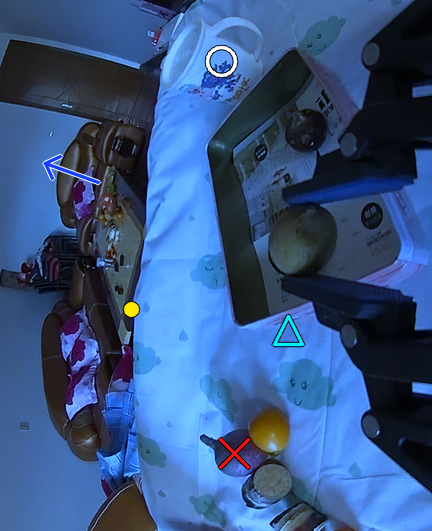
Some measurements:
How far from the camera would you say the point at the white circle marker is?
approximately 27.5 cm
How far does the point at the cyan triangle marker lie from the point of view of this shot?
approximately 25.6 cm
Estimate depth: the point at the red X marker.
approximately 23.3 cm
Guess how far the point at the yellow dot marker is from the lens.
approximately 157.0 cm
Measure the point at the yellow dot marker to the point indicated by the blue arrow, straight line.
approximately 314.8 cm
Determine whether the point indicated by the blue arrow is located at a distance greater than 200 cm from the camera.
yes
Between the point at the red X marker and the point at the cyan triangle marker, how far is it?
approximately 12.2 cm
